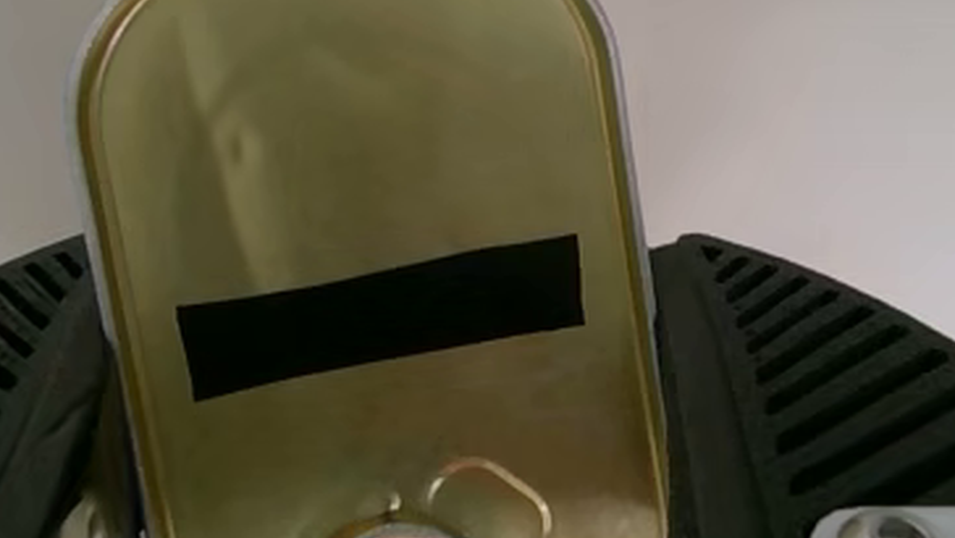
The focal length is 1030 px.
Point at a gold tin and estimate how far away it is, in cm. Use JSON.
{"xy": [355, 124], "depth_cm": 10.5}
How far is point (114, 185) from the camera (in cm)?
10.1
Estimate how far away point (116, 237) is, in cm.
10.1
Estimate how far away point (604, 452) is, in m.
0.110
